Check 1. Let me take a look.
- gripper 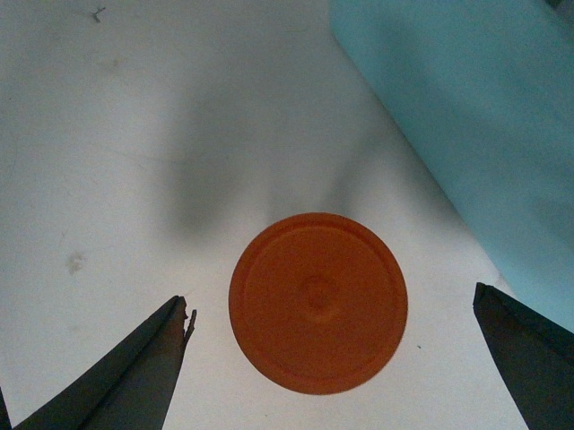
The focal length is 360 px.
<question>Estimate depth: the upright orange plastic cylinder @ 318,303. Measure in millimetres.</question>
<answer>93</answer>
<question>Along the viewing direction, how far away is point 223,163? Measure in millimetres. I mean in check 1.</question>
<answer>185</answer>
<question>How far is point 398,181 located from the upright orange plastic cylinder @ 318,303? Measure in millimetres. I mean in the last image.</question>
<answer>110</answer>
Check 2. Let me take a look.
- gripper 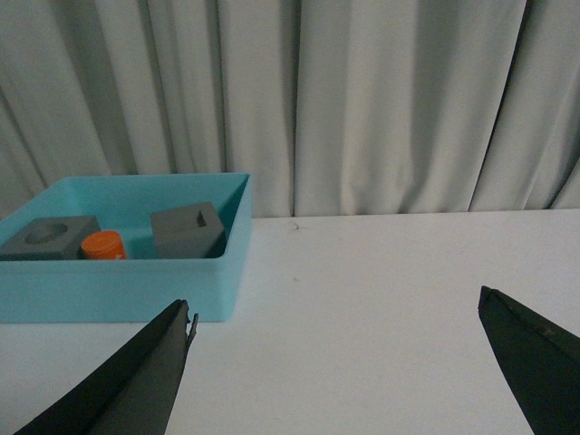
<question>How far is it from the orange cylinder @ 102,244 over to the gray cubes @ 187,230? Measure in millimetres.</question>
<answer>104</answer>
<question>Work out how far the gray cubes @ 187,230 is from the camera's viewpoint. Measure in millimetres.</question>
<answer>472</answer>
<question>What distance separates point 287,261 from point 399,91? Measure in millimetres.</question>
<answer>309</answer>
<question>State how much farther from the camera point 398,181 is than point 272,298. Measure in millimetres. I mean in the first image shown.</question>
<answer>89</answer>
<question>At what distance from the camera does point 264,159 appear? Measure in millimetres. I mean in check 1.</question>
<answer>186</answer>
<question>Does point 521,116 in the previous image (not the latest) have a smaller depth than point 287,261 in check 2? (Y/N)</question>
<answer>Y</answer>
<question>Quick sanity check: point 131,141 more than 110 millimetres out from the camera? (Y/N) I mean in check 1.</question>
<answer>Y</answer>
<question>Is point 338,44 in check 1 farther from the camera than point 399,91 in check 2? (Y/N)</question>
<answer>N</answer>
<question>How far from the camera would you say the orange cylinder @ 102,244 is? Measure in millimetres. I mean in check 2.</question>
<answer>451</answer>
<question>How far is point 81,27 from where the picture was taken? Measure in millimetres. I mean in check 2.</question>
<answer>501</answer>
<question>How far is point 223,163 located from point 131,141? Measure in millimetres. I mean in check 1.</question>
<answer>52</answer>
